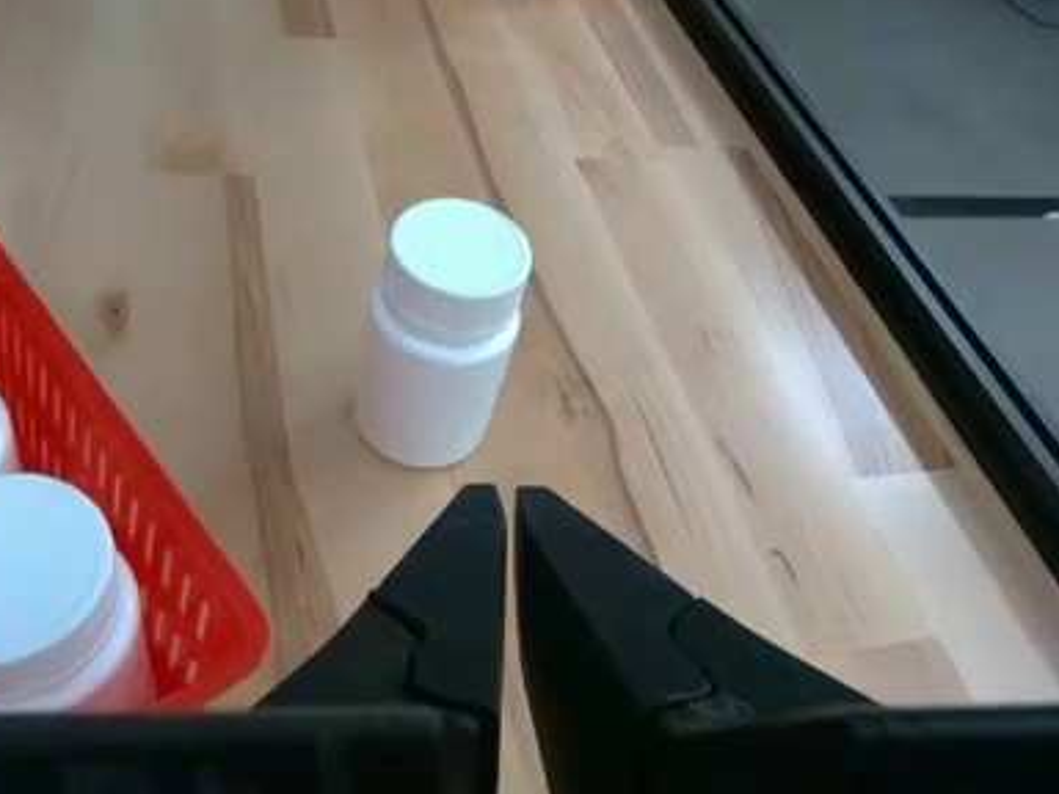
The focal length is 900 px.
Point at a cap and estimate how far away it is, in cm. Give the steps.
Position in the image: (461, 252)
Edge pixels: (391, 254), (522, 287)
Size in the image = √((522 - 391)² + (287 - 254)²) = 135 px
Real size ≈ 3.2 cm
Depth = focal length · real size / size in the image = 900 · 3.2 / 135 = 21.3 cm
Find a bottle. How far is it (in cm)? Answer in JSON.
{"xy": [442, 326], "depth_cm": 21.9}
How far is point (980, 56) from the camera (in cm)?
253.9
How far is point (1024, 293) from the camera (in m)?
1.846
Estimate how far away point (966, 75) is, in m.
2.432
